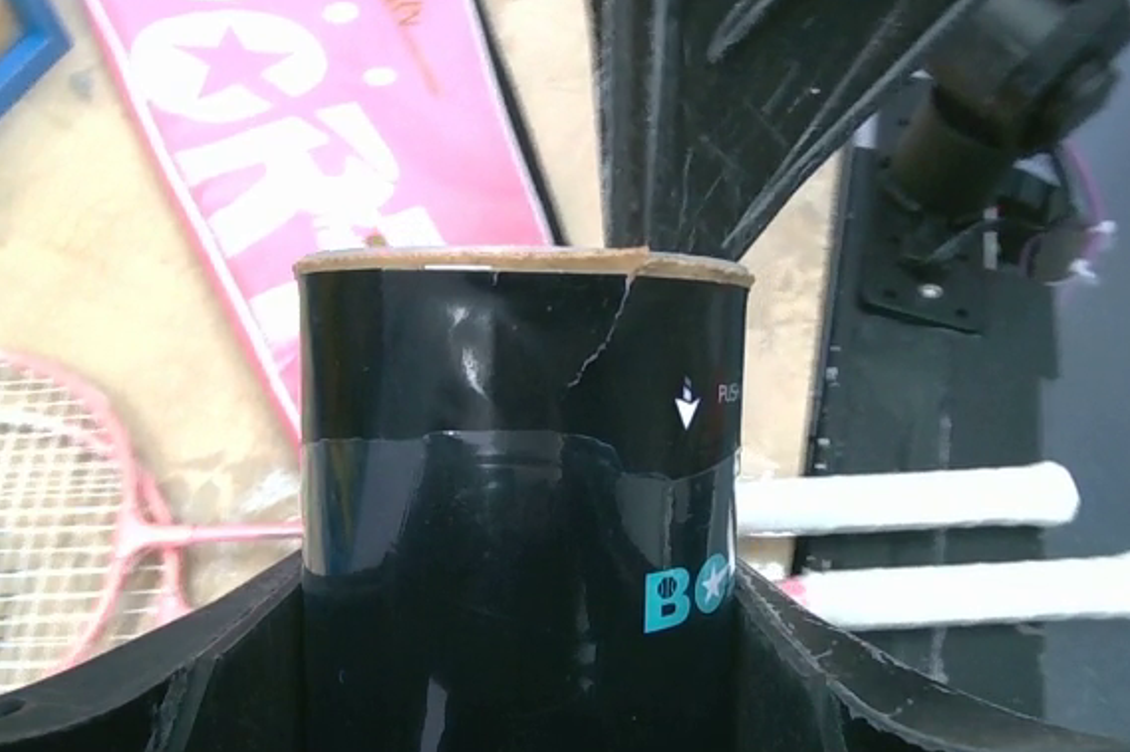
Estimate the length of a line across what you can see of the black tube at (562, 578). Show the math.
True size ≈ 6.0 cm
Edge pixels: (304, 578), (729, 578)
Size in the image = 729 - 304 = 425 px
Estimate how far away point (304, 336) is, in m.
0.105
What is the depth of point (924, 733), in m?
0.069
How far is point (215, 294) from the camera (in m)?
0.395
